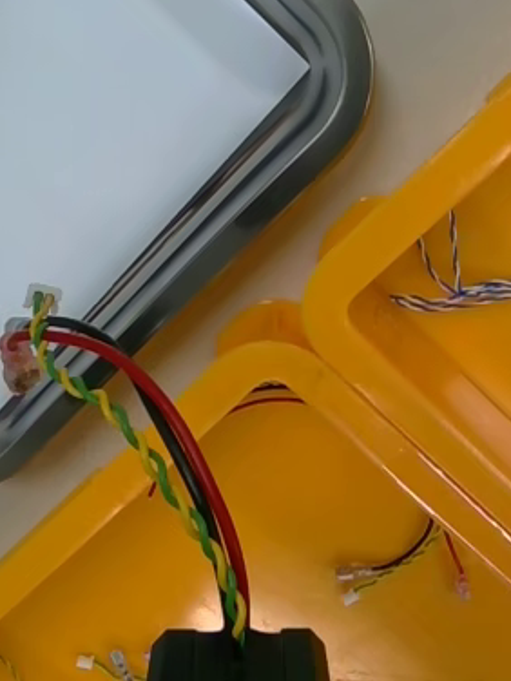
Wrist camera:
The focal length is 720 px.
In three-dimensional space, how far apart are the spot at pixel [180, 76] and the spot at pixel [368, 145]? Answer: 7.7cm.
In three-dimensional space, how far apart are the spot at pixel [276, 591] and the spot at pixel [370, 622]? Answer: 4.9cm.
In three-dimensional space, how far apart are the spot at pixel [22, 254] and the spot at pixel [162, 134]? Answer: 7.9cm.
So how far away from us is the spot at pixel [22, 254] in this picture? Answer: 29.7cm.
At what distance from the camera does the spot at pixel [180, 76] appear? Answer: 26.6cm.
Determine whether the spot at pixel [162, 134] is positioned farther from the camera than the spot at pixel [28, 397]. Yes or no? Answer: No.
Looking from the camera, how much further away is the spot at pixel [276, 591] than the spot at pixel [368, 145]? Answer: 8.1cm.
